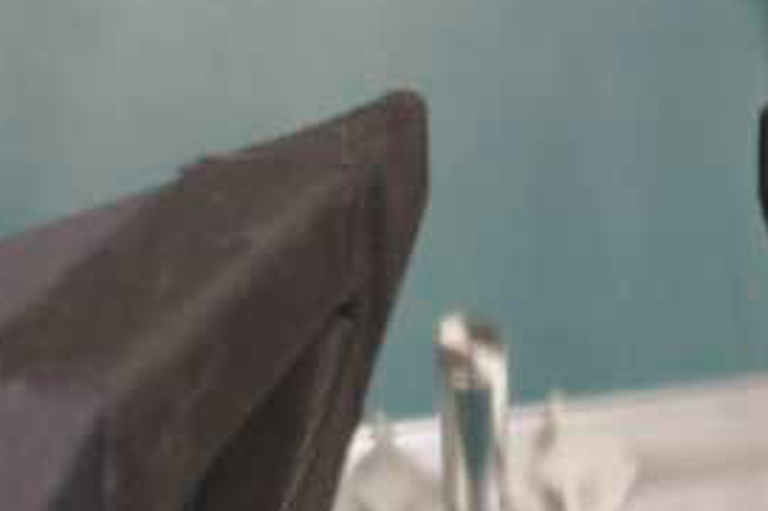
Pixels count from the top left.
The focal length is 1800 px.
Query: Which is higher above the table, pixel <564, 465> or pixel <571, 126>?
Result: Pixel <564, 465>
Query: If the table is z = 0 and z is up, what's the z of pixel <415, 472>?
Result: Approximately 33 mm
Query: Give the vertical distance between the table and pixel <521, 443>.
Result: Approximately 36 mm
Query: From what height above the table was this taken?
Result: Approximately 341 mm
